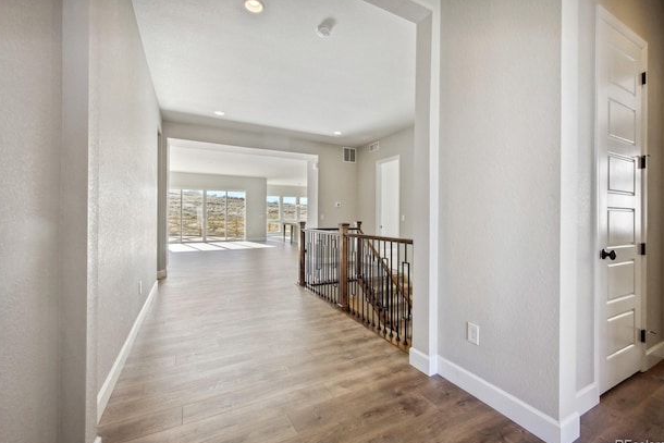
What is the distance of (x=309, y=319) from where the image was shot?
308 cm

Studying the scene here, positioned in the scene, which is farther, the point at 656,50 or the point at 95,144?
the point at 656,50

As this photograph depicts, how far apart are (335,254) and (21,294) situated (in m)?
3.27

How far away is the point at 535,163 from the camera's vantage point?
1431 millimetres

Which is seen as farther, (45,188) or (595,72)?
(595,72)

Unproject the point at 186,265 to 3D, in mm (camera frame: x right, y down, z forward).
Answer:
(-3216, 968, 6337)

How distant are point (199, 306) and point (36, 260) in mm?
2563

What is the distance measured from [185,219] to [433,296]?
37.8 feet

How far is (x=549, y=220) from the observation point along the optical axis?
138cm

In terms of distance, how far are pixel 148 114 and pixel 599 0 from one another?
409cm

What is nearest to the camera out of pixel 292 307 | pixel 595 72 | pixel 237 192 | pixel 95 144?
pixel 95 144

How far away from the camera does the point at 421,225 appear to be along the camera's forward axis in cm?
201

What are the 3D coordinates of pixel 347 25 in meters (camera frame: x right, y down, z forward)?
(0.15, -1.76, 2.54)

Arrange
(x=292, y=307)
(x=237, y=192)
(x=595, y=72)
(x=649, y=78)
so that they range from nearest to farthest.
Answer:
(x=595, y=72) → (x=649, y=78) → (x=292, y=307) → (x=237, y=192)

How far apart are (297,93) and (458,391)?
3856 millimetres

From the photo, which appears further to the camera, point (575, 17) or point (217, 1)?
point (217, 1)

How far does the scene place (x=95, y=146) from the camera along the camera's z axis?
130 centimetres

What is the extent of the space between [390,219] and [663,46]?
4907 mm

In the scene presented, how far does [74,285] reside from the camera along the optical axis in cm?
119

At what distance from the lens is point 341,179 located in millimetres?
6880

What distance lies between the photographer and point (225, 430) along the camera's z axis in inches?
58.2

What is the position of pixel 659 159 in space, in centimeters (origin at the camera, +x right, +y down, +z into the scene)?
(250, -47, 211)

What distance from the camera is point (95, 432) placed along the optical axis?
129 cm
